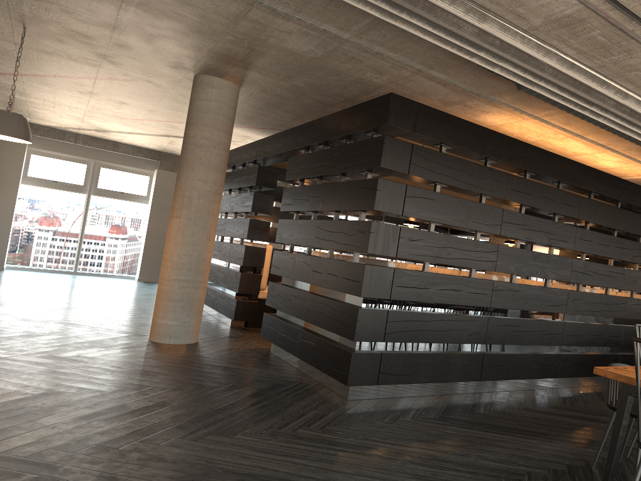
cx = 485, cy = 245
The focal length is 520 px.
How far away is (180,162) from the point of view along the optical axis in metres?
6.02

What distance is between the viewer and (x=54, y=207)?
37.9ft

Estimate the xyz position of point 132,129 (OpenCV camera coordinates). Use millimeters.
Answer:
(-6802, -2238, 10016)

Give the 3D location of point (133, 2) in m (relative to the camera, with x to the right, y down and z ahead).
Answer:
(-2.94, -2.02, 4.33)

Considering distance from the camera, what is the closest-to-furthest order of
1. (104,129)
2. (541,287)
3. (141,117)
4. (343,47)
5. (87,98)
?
(343,47), (541,287), (87,98), (141,117), (104,129)

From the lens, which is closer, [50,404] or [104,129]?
[50,404]

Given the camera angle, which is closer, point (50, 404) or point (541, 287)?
point (50, 404)

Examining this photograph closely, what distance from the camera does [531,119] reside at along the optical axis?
6058 mm

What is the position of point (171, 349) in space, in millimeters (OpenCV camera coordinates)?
(-3391, 1116, 5622)

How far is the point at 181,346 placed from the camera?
585 centimetres

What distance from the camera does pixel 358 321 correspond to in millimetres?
4532

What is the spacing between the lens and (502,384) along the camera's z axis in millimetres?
5737

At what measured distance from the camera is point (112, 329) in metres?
6.23

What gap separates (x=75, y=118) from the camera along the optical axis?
383 inches

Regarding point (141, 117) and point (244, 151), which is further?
point (141, 117)

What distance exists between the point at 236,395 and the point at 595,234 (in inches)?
171

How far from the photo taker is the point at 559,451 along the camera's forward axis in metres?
3.96

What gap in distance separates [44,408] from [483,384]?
361 cm

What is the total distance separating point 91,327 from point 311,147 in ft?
11.1

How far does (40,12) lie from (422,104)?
3637mm

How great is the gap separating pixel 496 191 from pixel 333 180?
6.14 ft

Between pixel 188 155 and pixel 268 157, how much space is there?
1.34 m

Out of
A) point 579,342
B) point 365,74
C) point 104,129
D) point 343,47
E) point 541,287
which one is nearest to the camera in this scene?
point 343,47
